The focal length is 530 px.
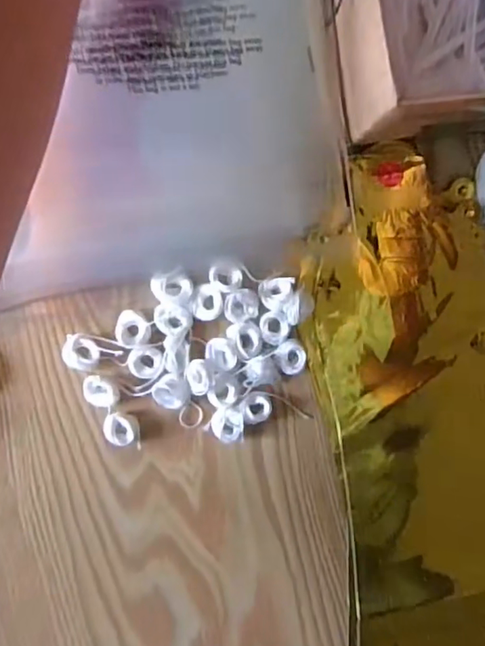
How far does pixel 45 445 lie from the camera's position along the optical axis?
1.063ft

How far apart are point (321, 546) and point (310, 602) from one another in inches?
1.50

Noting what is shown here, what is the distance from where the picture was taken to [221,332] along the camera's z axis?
0.328 m

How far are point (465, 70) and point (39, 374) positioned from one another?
301mm

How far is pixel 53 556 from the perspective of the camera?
0.326 meters

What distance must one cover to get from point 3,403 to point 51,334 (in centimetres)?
5.0

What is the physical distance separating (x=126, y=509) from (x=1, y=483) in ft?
0.246

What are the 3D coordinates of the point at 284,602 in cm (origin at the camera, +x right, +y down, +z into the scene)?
(2.7, 18.3, 34.0)

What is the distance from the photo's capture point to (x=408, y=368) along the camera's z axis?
1.108 ft

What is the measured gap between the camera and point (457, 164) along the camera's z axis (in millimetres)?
343

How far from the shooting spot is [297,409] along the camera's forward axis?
0.338m

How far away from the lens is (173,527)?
33.2cm

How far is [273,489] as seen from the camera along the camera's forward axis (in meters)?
0.337

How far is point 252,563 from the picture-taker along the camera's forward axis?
0.337 metres

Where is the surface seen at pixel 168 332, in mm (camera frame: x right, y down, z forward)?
(-44, 6, 319)

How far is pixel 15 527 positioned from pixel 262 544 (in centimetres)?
15.1

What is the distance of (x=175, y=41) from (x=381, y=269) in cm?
17.6

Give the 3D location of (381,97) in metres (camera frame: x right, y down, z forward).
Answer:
(0.070, -0.113, 0.273)
